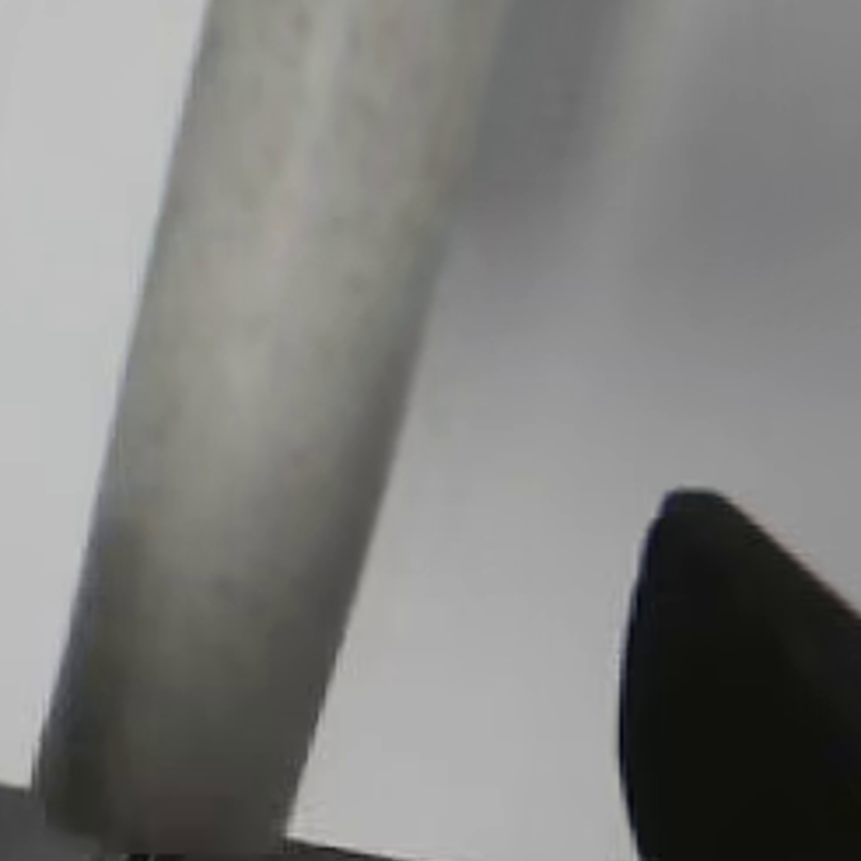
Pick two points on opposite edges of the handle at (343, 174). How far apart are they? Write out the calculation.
Real size ≈ 1.9 cm
Edges: (176, 137), (453, 199)
Apparent size = √((453 − 176)² + (199 − 137)²) = 284 px
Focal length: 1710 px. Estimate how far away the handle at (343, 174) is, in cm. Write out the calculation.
Depth = focal length × real size ÷ apparent size = 1710 × 1.9 ÷ 284 = 11.4 cm
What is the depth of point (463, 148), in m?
0.117
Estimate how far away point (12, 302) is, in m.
0.276
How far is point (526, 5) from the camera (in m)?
0.252
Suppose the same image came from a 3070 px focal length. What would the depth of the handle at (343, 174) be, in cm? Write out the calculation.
Depth = focal length × real size ÷ apparent size = 3070 × 1.9 ÷ 284 = 20.5 cm
